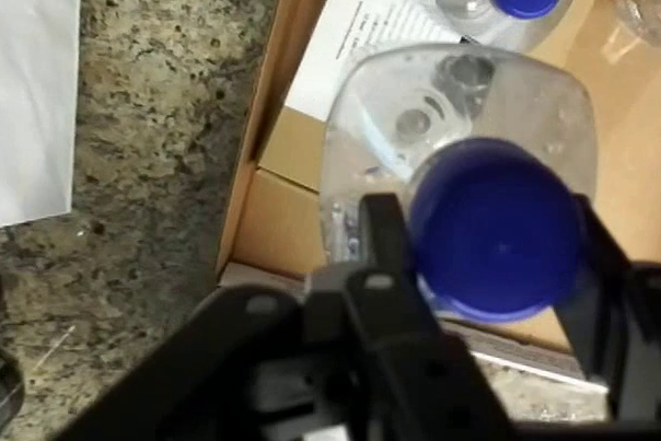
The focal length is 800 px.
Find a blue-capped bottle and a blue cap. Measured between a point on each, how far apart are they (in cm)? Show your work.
Blue-capped bottle: pixel (518, 157), depth ≈ 15.6 cm
Blue cap: pixel (493, 211), depth ≈ 14.8 cm
Gap in the image plane ≈ 1.2 cm
Depth gap = 15.6 - 14.8 = 0.8 cm
Total distance = √(gap in the image plane² + depth gap²) = √(1.2² + 0.8²) = 1.4 cm
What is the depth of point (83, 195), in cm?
60.1
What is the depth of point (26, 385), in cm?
63.3
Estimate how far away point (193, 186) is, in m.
0.597
